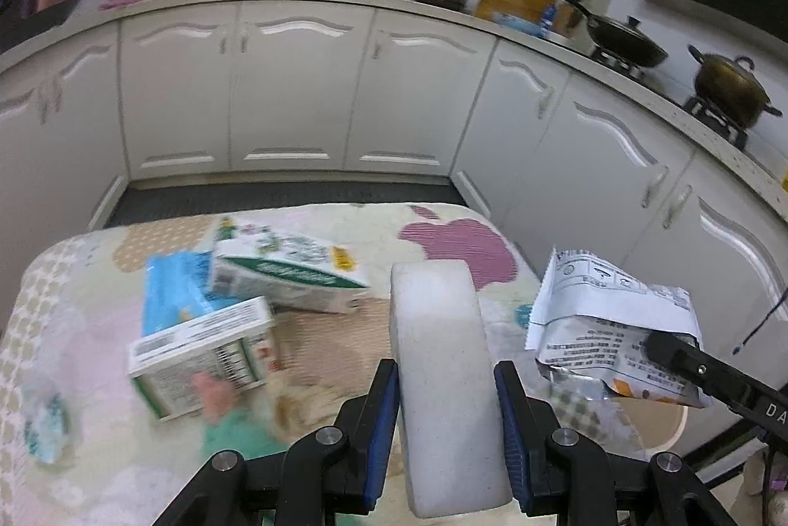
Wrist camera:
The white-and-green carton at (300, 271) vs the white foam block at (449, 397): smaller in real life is the white foam block.
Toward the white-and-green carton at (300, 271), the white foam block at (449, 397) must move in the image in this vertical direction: up.
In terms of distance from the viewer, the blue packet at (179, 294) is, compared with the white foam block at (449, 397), farther.
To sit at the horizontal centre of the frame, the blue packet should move right.
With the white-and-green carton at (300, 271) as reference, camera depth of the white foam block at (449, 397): closer.
